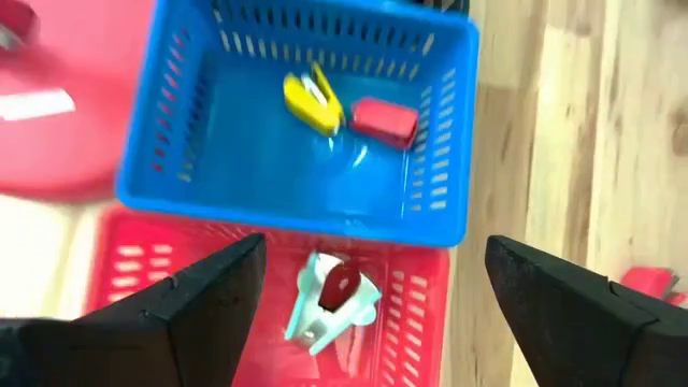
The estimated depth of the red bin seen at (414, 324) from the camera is 17.7 cm.
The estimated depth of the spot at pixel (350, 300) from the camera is 19.7 cm.
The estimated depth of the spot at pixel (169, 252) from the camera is 19.8 cm.
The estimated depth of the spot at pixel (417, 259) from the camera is 18.4 cm.
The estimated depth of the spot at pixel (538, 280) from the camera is 8.2 cm.
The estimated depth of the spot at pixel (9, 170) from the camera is 17.9 cm.
